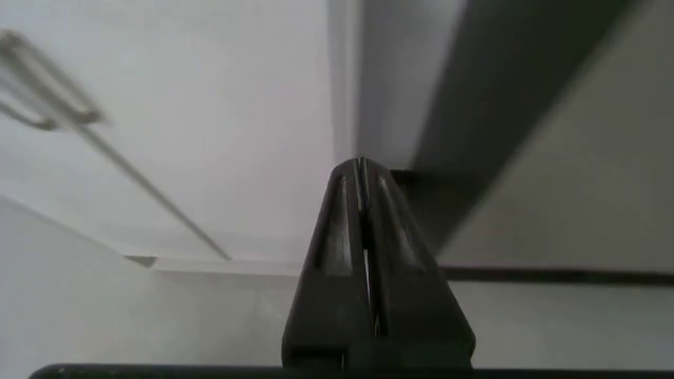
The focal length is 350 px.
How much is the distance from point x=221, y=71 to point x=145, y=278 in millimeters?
898mm
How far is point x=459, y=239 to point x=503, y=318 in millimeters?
414mm
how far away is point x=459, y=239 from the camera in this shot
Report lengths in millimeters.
668mm
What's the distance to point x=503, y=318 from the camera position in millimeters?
924mm
